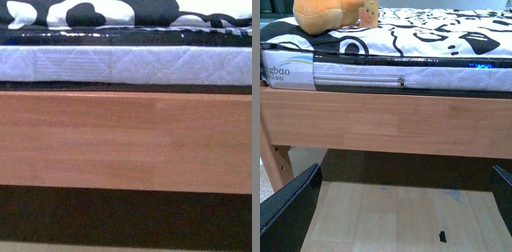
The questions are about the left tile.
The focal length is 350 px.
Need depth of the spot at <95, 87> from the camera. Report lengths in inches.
20.0 inches

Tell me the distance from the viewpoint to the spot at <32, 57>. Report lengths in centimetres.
48.6 centimetres

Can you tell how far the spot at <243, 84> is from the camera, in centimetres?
52.4 centimetres

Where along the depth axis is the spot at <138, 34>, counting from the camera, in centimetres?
49.7 centimetres

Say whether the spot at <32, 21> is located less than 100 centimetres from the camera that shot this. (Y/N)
Y

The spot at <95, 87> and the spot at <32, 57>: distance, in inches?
3.9 inches

